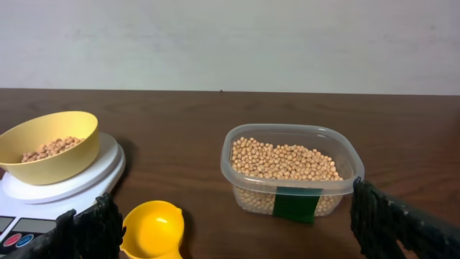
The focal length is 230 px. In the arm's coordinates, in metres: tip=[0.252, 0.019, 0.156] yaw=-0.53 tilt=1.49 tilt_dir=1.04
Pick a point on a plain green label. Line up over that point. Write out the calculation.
Plain green label: at (295, 203)
Where the gripper would land: below the image
Offset right in the image ≈ 0.073 m
Offset up in the image ≈ 0.115 m
Image right, in the arm's axes = (cos(yaw), sin(yaw)) = (cos(-0.53), sin(-0.53)) = (0.863, -0.506)
Image up, in the arm's axes = (-sin(yaw), cos(yaw)) = (0.506, 0.863)
Move = offset right * image right + offset up * image up = 0.073 * (0.863, -0.506) + 0.115 * (0.506, 0.863) = (0.121, 0.062) m
New position = tip + move = (0.252, 0.019) + (0.121, 0.062) = (0.373, 0.081) m
Length of the move = sqrt(0.121^2 + 0.062^2) = 0.136 m
Lined up before moving (within 0.02 m)? 0.136 >= 0.02, so no
